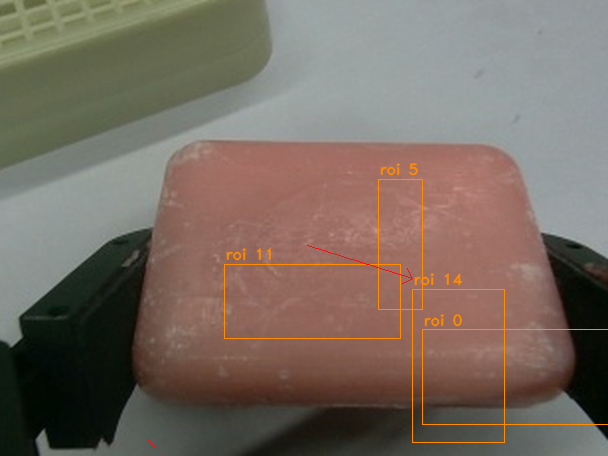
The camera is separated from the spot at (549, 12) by 17.2 centimetres.
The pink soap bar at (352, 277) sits 7.2 centimetres from the camera.
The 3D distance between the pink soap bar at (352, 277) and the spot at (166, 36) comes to 9.4 centimetres.
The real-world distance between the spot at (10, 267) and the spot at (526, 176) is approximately 15.6 centimetres.
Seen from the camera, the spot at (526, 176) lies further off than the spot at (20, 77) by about 2.5 centimetres.
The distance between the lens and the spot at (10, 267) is 11.8 centimetres.
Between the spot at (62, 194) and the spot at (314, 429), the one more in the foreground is the spot at (314, 429).
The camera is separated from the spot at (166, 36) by 12.3 centimetres.
